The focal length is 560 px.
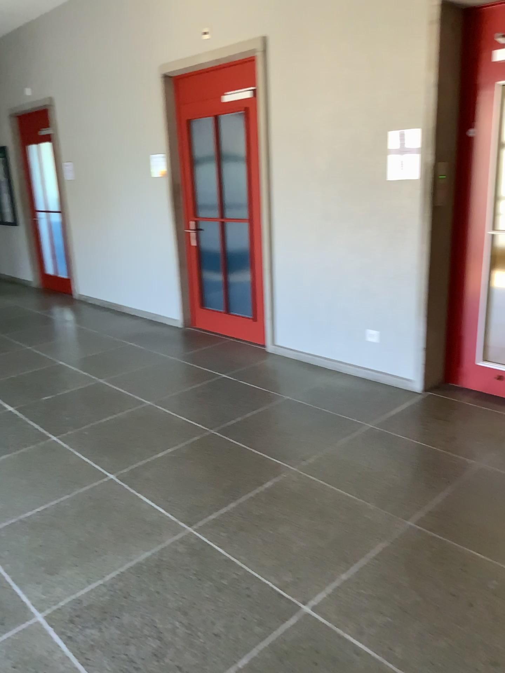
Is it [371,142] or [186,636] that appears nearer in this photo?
[186,636]

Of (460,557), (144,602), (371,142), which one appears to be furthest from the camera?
(371,142)

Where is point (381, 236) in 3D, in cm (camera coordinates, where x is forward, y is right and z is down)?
(383, 89, -63)

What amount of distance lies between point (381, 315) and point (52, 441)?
7.65 feet

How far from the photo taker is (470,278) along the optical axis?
3.66 meters

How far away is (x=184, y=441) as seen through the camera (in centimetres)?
329

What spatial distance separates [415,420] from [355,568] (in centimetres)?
144

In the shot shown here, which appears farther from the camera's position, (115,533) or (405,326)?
(405,326)

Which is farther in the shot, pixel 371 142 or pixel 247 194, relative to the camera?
pixel 247 194

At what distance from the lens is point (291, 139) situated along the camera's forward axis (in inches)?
166

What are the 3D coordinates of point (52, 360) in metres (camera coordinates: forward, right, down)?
(4.84, -1.72, 0.27)

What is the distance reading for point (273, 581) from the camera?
2.13m

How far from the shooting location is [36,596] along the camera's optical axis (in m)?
2.10

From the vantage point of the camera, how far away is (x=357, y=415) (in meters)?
3.53

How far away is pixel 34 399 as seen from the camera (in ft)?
13.1

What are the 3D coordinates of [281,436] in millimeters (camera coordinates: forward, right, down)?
(3291, 177, 631)

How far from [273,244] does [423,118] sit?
62.0 inches

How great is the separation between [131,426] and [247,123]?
2631 mm

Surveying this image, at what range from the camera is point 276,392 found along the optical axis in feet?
13.0

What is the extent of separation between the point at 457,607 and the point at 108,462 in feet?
6.21

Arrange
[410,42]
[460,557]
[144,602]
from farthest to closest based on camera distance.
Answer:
1. [410,42]
2. [460,557]
3. [144,602]

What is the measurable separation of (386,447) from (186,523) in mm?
1219

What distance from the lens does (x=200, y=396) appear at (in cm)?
394
